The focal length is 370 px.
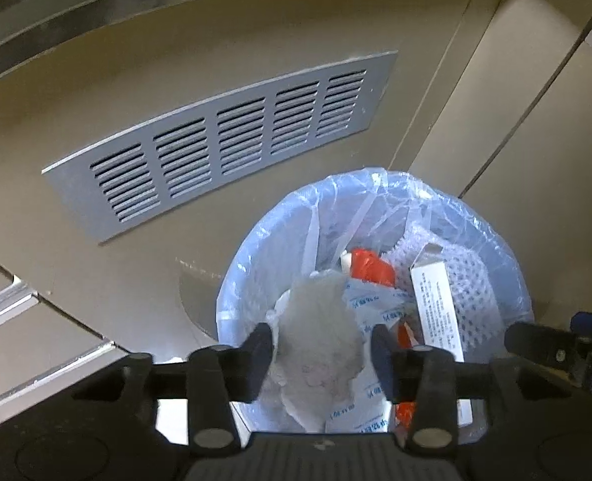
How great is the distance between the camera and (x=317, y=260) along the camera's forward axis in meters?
0.335

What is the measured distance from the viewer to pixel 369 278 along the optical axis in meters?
0.302

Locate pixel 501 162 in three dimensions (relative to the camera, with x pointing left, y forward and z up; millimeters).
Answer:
(-188, 302, 72)

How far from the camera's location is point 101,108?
0.148 meters

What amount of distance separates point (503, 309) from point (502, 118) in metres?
0.167

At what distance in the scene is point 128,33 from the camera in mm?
124

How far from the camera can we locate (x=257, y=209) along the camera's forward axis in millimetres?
311

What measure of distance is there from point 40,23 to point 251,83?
0.385ft

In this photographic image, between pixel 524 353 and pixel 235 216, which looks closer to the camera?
pixel 524 353

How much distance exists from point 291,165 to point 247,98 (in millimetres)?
93

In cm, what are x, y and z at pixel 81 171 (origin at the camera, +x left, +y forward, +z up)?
(11.2, 17.0, 3.5)

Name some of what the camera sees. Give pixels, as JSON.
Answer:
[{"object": "clear bluish plastic bag", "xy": [490, 252]}]

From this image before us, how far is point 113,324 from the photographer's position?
1.111ft

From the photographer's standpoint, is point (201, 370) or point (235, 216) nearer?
point (201, 370)

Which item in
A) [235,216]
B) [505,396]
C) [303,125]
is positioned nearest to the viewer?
[505,396]

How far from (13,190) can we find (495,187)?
14.88 inches

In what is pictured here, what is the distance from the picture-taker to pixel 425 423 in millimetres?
63

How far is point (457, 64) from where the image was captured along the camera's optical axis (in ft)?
0.902
